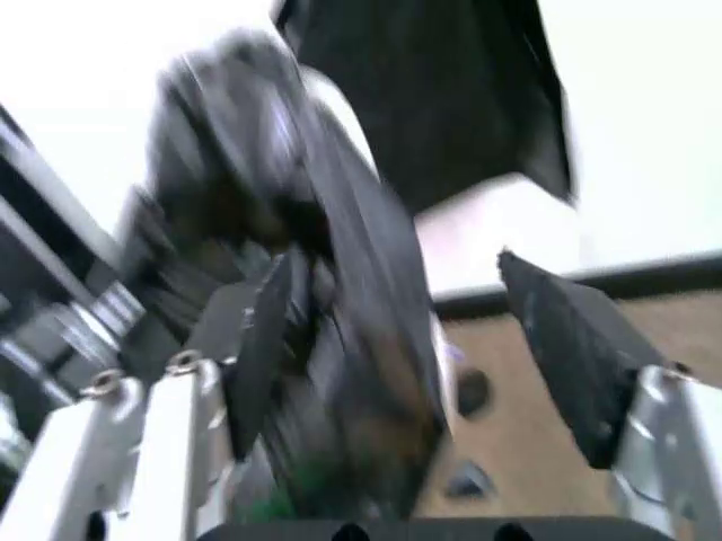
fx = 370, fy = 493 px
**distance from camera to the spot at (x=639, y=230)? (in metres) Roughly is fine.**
About 0.51 m

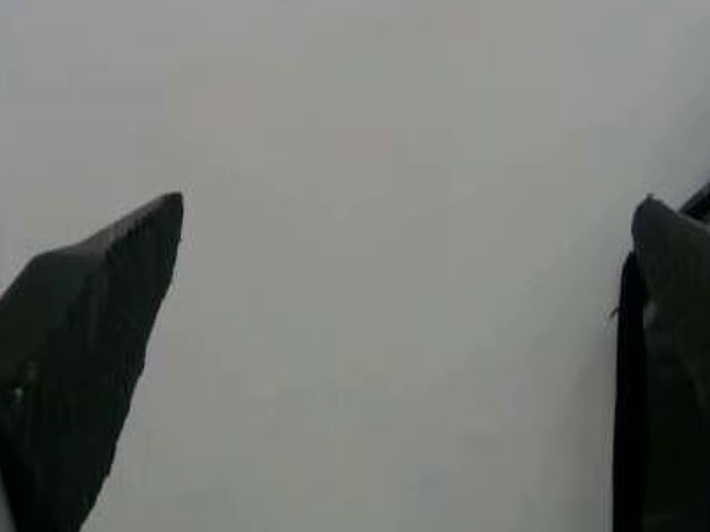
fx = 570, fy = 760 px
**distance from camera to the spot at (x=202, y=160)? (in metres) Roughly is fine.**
About 0.55 m

